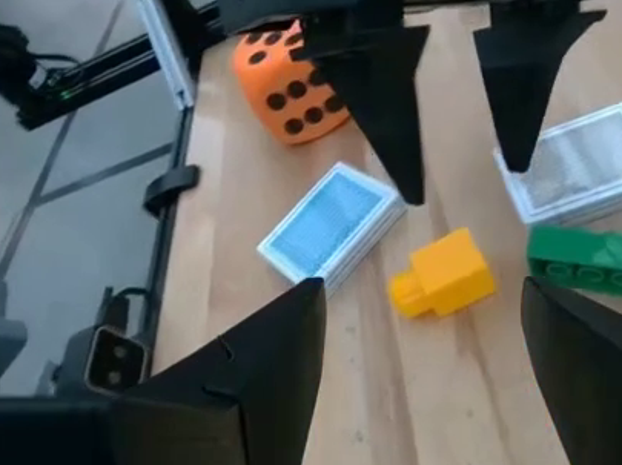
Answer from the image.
Which vertical rule-of-thirds line is the green brick @ (607, 263) nearer to: left or right?
Right.
Which direction, right or left in the image, do you nudge the green brick @ (607, 263) to move it nearer the yellow brick @ (446, 283)?
Left.
